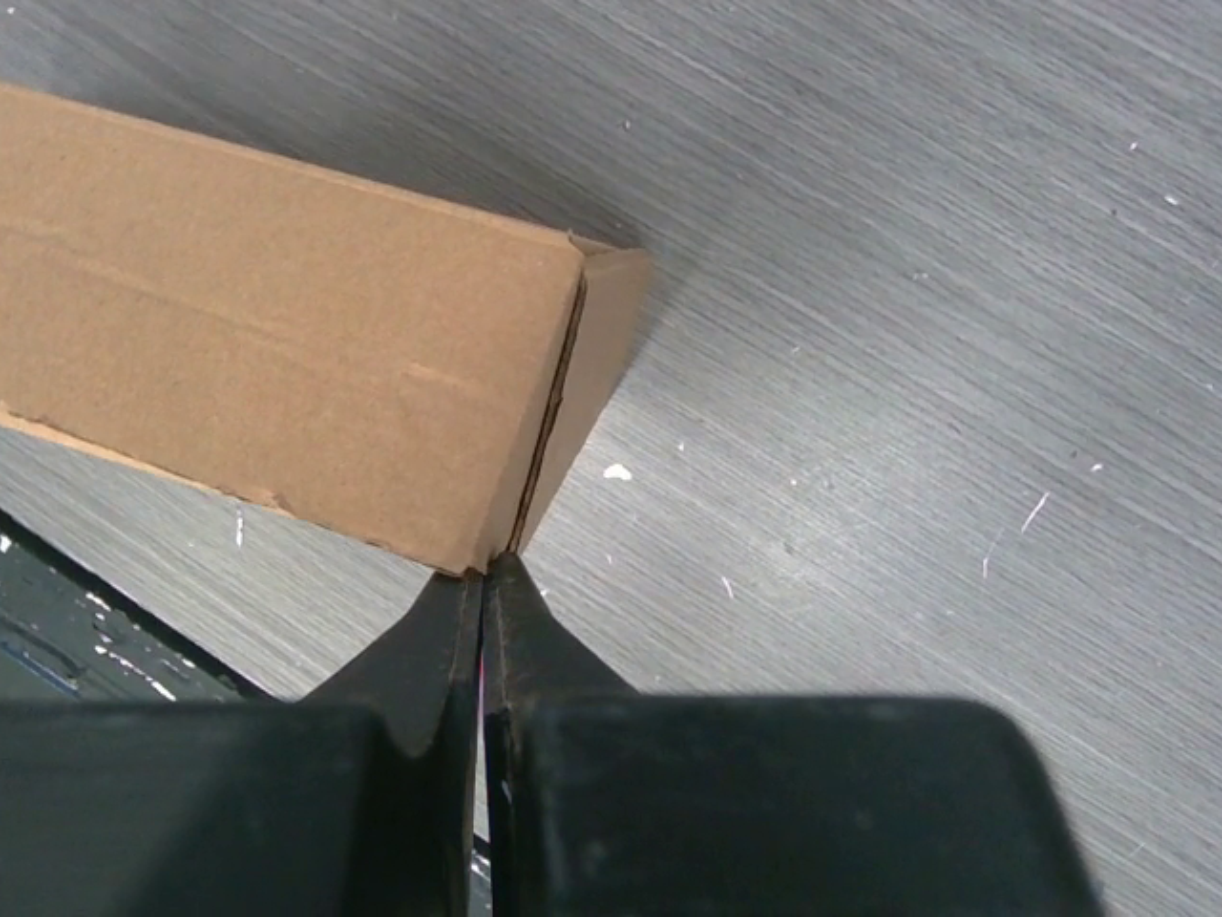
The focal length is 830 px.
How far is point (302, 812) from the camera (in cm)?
3.3
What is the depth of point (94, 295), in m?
0.141
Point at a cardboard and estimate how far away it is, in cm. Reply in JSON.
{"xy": [323, 342], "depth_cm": 13.6}
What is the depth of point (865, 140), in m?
0.282
